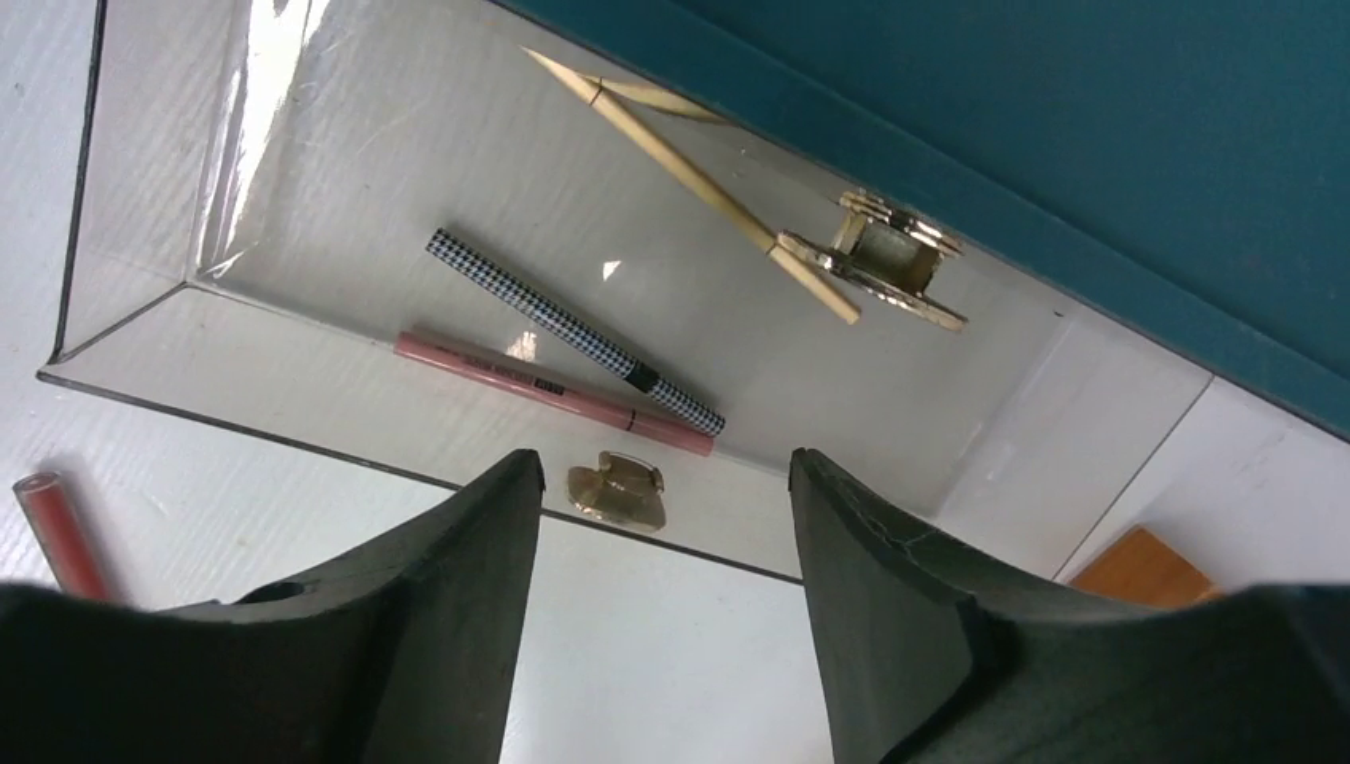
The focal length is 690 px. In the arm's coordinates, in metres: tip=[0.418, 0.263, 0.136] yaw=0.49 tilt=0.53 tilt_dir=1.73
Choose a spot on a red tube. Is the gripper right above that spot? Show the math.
Red tube: at (40, 492)
Spot straight below the gripper: (606, 309)
Gap right in the image ≈ -0.207 m
Gap up in the image ≈ -0.056 m
Image right, in the arm's axes = (cos(yaw), sin(yaw)) = (cos(0.49), sin(0.49)) = (0.882, 0.471)
Image up, in the arm's axes = (-sin(yaw), cos(yaw)) = (-0.471, 0.882)
Move = gap right * image right + gap up * image up = -0.207 * (0.882, 0.471) + (-0.056) * (-0.471, 0.882) = (-0.156, -0.147) m
Target = tip + move = (0.418, 0.263) + (-0.156, -0.147) = (0.262, 0.116) m
Length of the move = sqrt((-0.156)^2 + (-0.147)^2) = 0.214 m
Lined up (within 0.02 m)? 0.214 >= 0.02, so no
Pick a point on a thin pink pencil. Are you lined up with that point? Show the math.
Thin pink pencil: at (470, 366)
Spot straight below the gripper: (606, 309)
Gap right in the image ≈ -0.052 m
Gap up in the image ≈ -0.017 m
Image right, in the arm's axes = (cos(yaw), sin(yaw)) = (cos(0.49), sin(0.49)) = (0.882, 0.471)
Image up, in the arm's axes = (-sin(yaw), cos(yaw)) = (-0.471, 0.882)
Move = gap right * image right + gap up * image up = -0.052 * (0.882, 0.471) + (-0.017) * (-0.471, 0.882) = (-0.038, -0.039) m
Target = tip + move = (0.418, 0.263) + (-0.038, -0.039) = (0.380, 0.224) m
Length of the move = sqrt((-0.038)^2 + (-0.039)^2) = 0.054 m
Lined up (within 0.02 m)? 0.054 >= 0.02, so no
